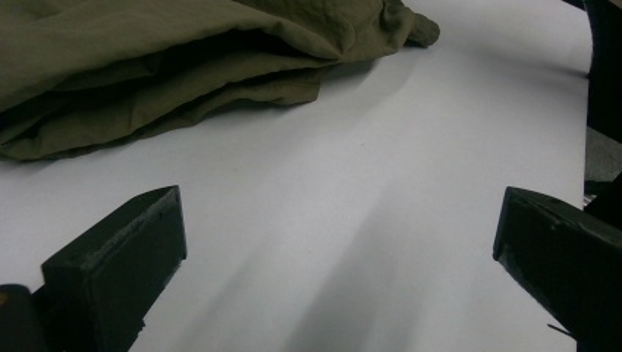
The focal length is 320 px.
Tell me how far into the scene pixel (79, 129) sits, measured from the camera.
147 millimeters.
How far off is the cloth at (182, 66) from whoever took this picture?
173 millimeters.
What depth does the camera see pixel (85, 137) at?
145 millimeters.
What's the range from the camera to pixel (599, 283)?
60 millimeters.
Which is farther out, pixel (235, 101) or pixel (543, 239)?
Pixel (235, 101).
